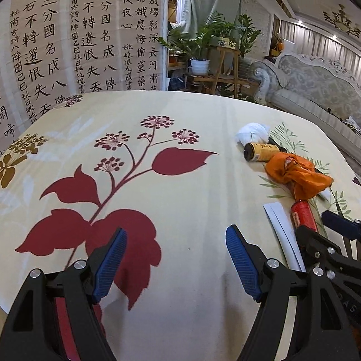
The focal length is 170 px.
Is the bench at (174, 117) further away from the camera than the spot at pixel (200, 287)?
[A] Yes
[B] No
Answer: [A]
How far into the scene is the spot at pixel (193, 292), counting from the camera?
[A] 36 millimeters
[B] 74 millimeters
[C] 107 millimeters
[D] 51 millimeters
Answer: [C]
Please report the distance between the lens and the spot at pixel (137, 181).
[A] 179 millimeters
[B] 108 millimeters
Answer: [A]
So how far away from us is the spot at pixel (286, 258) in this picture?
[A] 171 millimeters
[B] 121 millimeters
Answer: [B]
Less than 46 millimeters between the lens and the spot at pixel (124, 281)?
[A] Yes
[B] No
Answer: [B]
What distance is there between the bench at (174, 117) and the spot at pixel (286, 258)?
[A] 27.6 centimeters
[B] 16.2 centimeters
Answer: [A]
